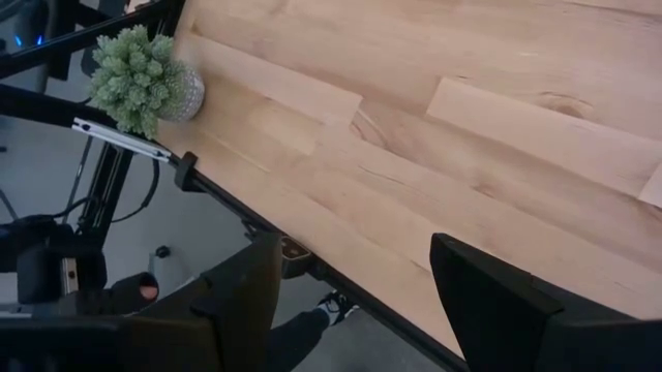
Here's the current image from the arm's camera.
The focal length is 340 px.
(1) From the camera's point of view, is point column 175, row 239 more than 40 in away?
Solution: yes
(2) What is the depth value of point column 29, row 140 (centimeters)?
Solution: Along the camera's viewing axis, point column 29, row 140 is 302.0 cm out.
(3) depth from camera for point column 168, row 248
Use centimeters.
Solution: Measured from the camera, point column 168, row 248 is 184.8 cm away.
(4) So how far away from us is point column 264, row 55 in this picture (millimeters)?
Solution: The distance from the camera to point column 264, row 55 is 482 mm.
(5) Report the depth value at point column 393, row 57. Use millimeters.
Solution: Point column 393, row 57 is at a depth of 379 mm.
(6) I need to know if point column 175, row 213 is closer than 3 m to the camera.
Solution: yes
